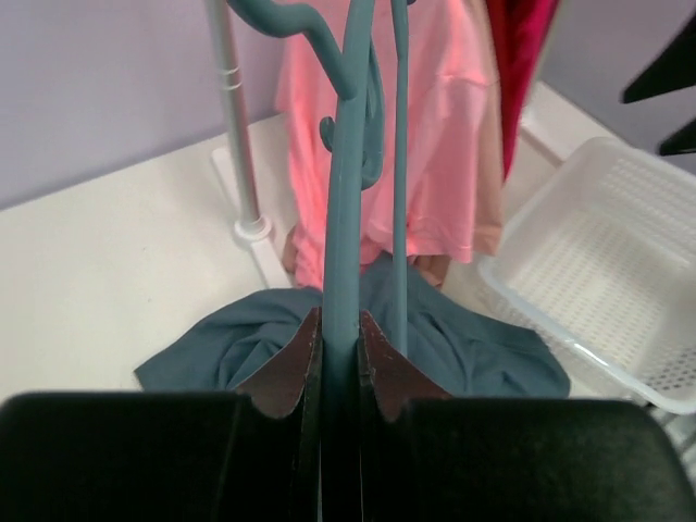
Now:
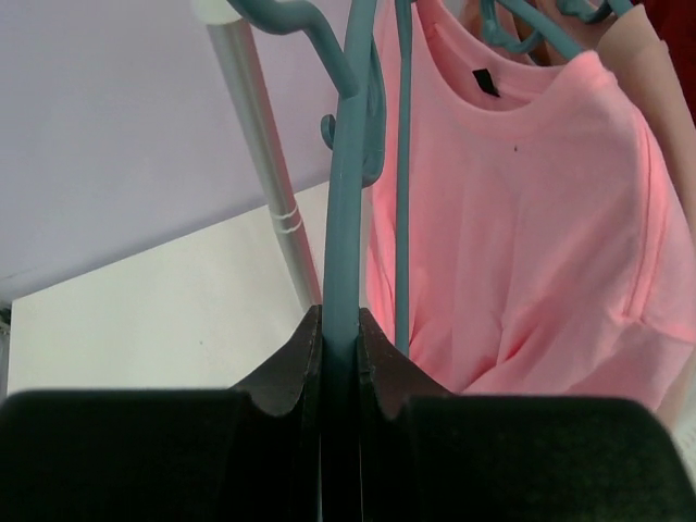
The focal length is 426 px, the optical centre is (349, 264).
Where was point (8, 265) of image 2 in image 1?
out of view
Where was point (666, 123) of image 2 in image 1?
out of view
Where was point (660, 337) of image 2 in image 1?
[465, 79]
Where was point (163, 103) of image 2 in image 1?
[103, 29]
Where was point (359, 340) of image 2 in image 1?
on the gripper
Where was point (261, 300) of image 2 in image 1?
[196, 212]
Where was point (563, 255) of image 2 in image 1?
[414, 56]
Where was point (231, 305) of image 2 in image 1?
[168, 217]
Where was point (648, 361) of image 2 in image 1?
[463, 99]
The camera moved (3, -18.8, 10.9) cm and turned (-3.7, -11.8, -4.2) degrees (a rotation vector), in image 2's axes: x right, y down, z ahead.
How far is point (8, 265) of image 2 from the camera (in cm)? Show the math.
Match in image 1: out of view, so can't triangulate
Depth ≈ 59.0 cm
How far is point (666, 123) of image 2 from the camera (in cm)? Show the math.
Match in image 1: out of view, so can't triangulate
Depth ≈ 19.1 cm
